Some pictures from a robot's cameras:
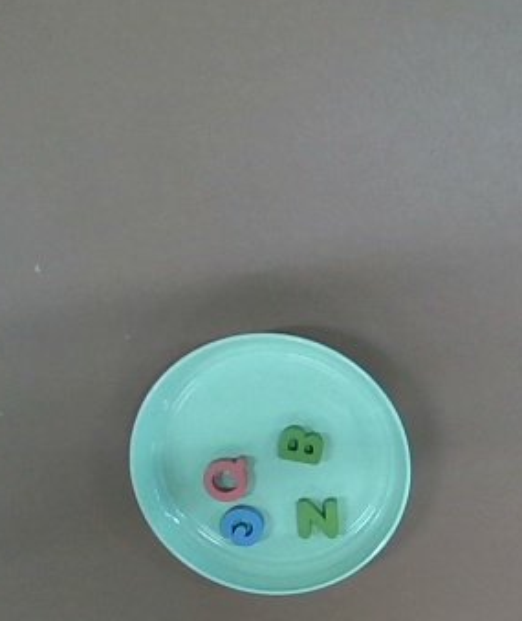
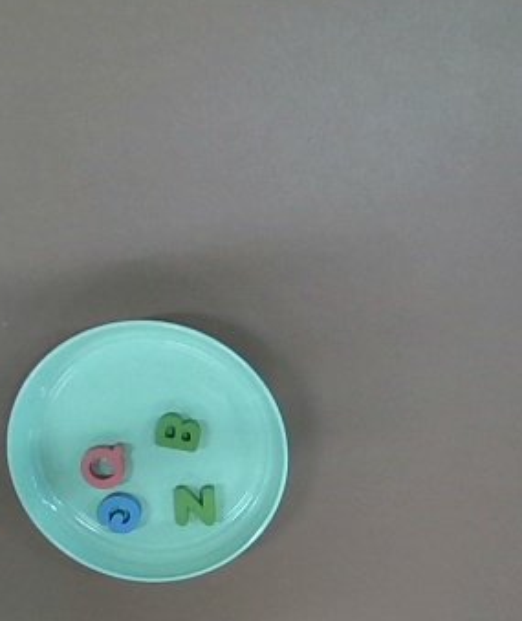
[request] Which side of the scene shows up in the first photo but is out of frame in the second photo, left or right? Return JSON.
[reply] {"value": "left"}
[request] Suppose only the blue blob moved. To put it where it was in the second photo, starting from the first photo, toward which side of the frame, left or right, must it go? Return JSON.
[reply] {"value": "left"}
